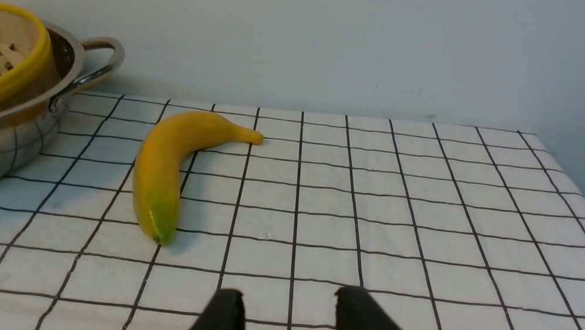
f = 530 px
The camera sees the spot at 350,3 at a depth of 52.9 centimeters.
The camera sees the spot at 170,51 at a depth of 55.7 centimeters.
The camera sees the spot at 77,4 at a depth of 53.2 centimeters.
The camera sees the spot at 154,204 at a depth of 37.5 centimeters.
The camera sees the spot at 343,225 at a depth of 42.2 centimeters.
